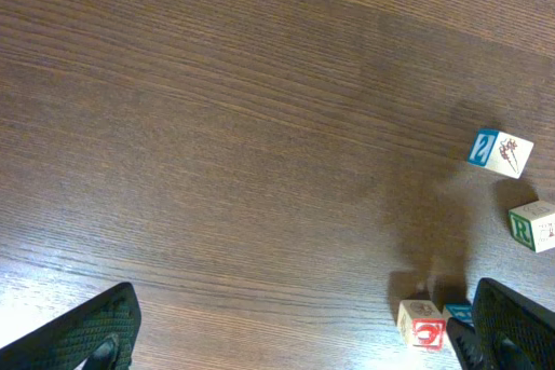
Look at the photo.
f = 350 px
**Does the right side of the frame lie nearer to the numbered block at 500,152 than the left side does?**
yes

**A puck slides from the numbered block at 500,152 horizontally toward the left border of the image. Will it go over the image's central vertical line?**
yes

